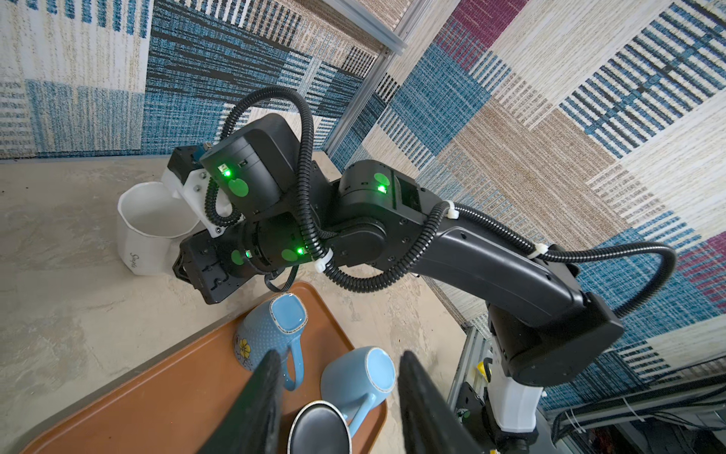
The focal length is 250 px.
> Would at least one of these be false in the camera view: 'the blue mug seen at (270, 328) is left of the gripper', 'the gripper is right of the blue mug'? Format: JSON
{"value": "no"}
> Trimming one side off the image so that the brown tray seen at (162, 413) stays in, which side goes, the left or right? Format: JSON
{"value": "right"}
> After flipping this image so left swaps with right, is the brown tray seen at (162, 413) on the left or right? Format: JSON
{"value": "right"}
